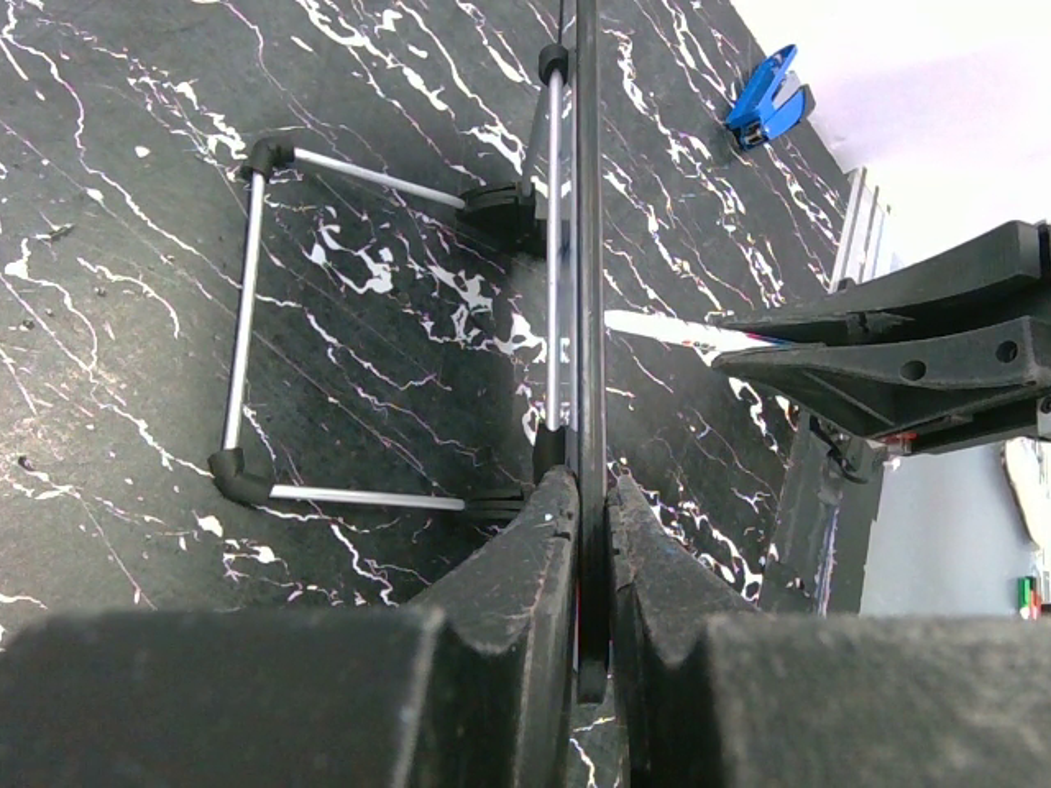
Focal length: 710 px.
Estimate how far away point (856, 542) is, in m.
0.582
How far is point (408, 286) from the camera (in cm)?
33.9
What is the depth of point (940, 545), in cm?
70.7
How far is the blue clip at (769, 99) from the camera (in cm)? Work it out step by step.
True size ≈ 6.0 cm
Edge pixels: (752, 74), (789, 128)
Size in pixels = √((789 - 752)² + (128 - 74)²) = 65 px
Depth = focal length × true size / size in pixels = 710 × 6.0 / 65 = 65.5 cm
